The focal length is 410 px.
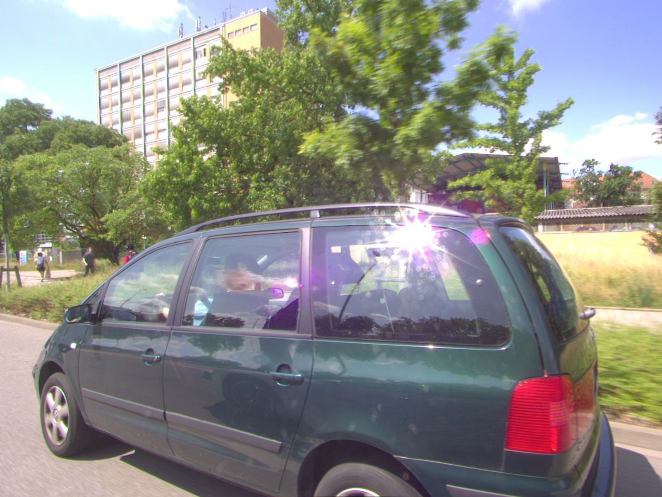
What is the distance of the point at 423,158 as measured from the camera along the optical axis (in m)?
4.57

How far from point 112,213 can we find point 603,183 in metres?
82.8

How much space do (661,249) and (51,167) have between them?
32391 mm

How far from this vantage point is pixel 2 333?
871cm

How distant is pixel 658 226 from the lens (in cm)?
1928

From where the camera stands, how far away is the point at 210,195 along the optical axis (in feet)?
51.4

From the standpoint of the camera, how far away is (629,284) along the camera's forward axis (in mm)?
8670

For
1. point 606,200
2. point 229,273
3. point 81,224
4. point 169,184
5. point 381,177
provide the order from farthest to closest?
point 606,200 → point 81,224 → point 169,184 → point 381,177 → point 229,273

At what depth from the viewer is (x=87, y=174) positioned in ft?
86.6

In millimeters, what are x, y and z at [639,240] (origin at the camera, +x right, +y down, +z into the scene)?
(16112, -414, 20317)

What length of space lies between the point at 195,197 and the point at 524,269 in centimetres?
1503

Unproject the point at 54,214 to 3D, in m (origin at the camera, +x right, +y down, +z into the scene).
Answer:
(-15.42, -1.80, 23.78)

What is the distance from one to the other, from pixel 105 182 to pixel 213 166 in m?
12.4

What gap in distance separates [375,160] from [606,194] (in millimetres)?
89983

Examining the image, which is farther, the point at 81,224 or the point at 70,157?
the point at 81,224

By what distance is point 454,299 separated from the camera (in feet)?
9.93

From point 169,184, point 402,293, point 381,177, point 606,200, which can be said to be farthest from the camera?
point 606,200

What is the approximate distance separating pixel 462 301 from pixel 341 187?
45.5 feet

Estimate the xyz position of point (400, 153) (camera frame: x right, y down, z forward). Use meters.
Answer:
(0.84, -1.08, 4.83)

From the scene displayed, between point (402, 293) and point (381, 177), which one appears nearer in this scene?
point (402, 293)

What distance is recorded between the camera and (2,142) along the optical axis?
13744 millimetres

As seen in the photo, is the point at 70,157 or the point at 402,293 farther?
the point at 70,157

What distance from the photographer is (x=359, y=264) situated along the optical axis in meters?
2.10
